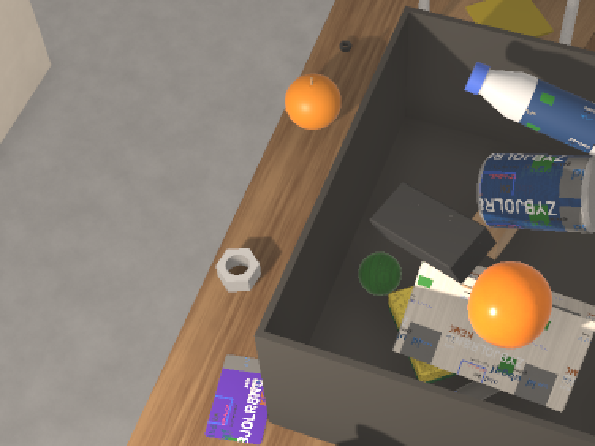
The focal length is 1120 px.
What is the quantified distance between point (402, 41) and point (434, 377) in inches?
13.33

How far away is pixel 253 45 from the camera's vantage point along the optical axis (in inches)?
95.89

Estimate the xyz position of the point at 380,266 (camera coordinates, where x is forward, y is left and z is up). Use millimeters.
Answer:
(1088, -81, -42)

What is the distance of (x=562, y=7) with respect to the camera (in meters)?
1.34

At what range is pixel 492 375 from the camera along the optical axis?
1.02m

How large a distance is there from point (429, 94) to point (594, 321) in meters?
0.34

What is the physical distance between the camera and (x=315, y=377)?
37.15 inches

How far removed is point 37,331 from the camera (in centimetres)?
206.2

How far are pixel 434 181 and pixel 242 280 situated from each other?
24.0 centimetres

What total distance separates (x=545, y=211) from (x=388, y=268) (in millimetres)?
160

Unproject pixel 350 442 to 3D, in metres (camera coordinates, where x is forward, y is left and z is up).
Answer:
(1.028, -0.049, -0.199)

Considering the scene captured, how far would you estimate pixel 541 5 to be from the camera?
1.34 metres

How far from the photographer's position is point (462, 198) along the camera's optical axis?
1.19m

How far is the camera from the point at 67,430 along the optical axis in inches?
76.73
